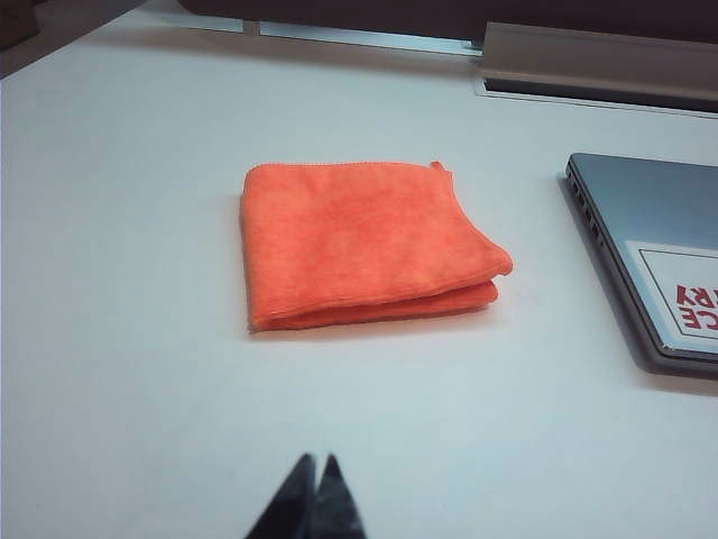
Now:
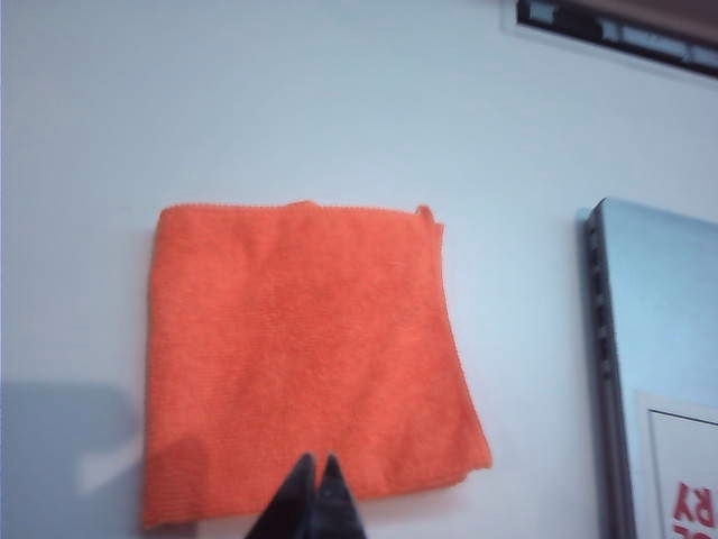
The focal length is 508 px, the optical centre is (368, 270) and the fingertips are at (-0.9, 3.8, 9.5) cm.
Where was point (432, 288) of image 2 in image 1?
[448, 198]
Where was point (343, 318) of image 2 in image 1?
[385, 213]
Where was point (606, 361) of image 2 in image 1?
[599, 235]
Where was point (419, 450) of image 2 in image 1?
[454, 267]
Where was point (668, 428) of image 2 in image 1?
[659, 258]
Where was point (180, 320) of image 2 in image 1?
[266, 220]
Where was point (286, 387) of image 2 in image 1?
[349, 246]
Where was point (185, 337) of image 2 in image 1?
[271, 227]
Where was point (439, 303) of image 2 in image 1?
[454, 205]
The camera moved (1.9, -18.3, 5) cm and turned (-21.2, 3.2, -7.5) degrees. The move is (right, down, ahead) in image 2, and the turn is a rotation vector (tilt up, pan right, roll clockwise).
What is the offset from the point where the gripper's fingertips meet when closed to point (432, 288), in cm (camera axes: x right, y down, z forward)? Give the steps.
Match in image 1: (448, 198)
Lens distortion: small
Without the rotation = (448, 198) rotated by (21.2, -3.2, 7.5) degrees = (450, -1)
Shift in y = -1 - 288 = -289 px
Pixels from centre = -1 - 270 = -271 px
Depth = (focal length * move down - pixels from centre * move ahead) / shift = (508 * (-18.3) - (-271) * 5) / (-289) = (-9296.4 - (-1355)) / (-289) = -7941.4 / (-289) = 27.5 cm
Right of the camera = (x - centre x) * depth / focal length = (432 - 368) * 27.5 / 508 = 3.5 cm
Down from the camera = (y - centre y) * depth / focal length = (288 - 270) * 27.5 / 508 = 1.0 cm
Offset = (right, down, depth) - fingertips = (3.5, 1.0, 27.5) - (-0.9, 3.8, 9.5) = (4.4, -2.8, 18.0) cm
Between the fingers? no
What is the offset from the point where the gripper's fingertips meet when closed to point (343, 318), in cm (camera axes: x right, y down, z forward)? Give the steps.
Match in image 1: (385, 213)
Lens distortion: small
Without the rotation = (385, 213) rotated by (21.2, -3.2, 7.5) degrees = (378, 6)
Shift in y = 6 - 318 = -312 px
Pixels from centre = 6 - 270 = -264 px
Depth = (focal length * move down - pixels from centre * move ahead) / shift = (508 * (-18.3) - (-264) * 5) / (-312) = (-9296.4 - (-1320)) / (-312) = -7976.4 / (-312) = 25.6 cm
Right of the camera = (x - centre x) * depth / focal length = (343 - 368) * 25.6 / 508 = -1.3 cm
Down from the camera = (y - centre y) * depth / focal length = (318 - 270) * 25.6 / 508 = 2.4 cm
Offset = (right, down, depth) - fingertips = (-1.3, 2.4, 25.6) - (-0.9, 3.8, 9.5) = (-0.4, -1.4, 16.1) cm
Between the fingers? no
